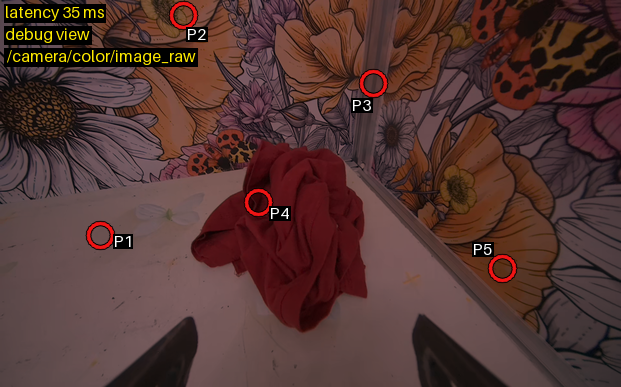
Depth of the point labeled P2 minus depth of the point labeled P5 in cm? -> 6.0
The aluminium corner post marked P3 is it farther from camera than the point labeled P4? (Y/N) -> Y
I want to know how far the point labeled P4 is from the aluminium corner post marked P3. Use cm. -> 33.2
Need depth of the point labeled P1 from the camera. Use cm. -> 30.4
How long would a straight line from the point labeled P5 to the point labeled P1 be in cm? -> 53.3
